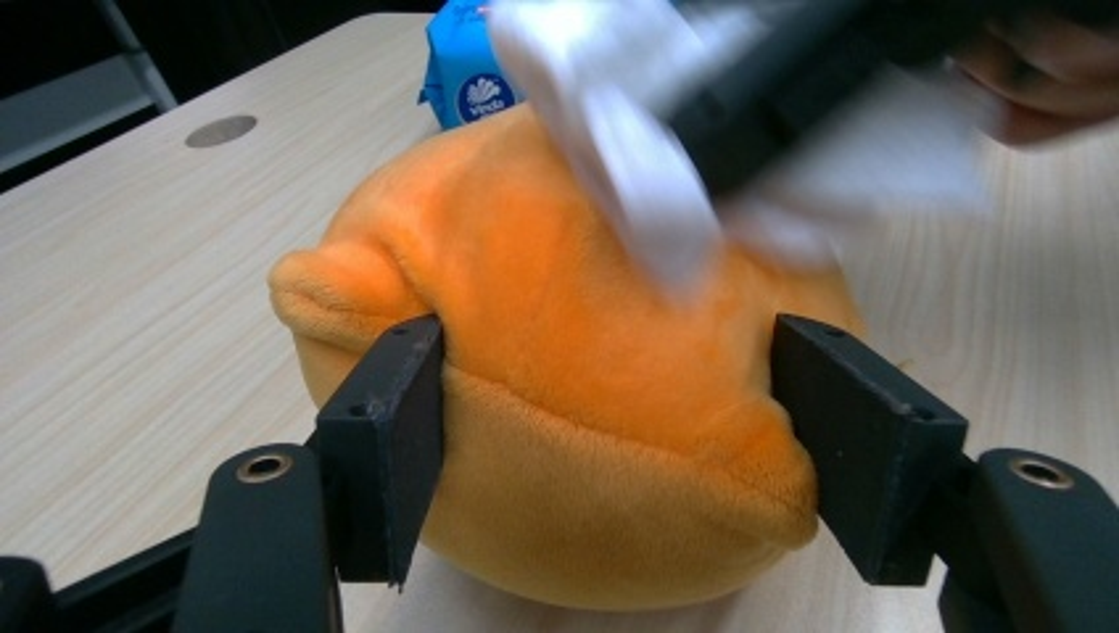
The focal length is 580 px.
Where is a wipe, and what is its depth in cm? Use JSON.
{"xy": [603, 59], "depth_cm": 7.7}
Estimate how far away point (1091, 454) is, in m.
0.158
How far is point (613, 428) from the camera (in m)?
0.081
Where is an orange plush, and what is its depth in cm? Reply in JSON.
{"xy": [626, 491], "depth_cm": 8.0}
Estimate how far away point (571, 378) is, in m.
0.081
